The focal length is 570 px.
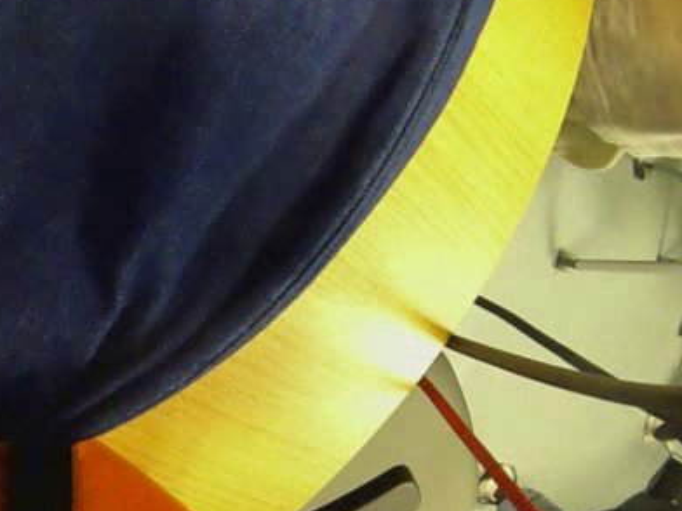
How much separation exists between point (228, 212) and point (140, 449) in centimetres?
6.6

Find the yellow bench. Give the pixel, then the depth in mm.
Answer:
[322, 348], 134 mm

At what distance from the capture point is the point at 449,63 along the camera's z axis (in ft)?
0.428

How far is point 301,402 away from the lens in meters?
0.136

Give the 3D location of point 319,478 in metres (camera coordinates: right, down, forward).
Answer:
(0.000, 0.069, 0.147)

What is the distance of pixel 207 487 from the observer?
131mm

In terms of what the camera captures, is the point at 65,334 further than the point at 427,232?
No

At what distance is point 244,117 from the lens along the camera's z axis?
11.0cm

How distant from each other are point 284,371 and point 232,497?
0.143ft

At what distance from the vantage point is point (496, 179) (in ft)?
0.495

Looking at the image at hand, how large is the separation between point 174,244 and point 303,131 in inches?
1.52

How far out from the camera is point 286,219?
11.9cm

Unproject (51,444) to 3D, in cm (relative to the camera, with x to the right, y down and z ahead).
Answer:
(-5.9, 4.9, 10.4)

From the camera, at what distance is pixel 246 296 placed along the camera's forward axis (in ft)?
0.383

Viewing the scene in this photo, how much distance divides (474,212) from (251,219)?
65 mm

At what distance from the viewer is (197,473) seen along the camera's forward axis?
128 mm
